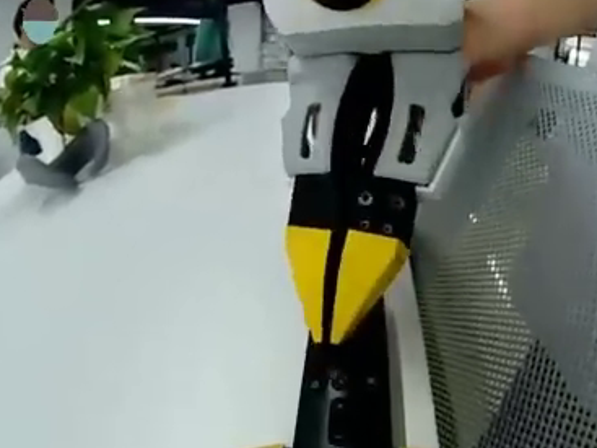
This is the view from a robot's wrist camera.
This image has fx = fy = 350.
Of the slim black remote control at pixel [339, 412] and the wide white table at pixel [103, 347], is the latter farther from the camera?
yes

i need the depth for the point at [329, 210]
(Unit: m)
0.140

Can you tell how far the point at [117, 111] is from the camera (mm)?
502

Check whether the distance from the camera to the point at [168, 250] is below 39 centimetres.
yes

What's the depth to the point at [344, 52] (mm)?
142

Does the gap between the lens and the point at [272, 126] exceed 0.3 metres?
yes

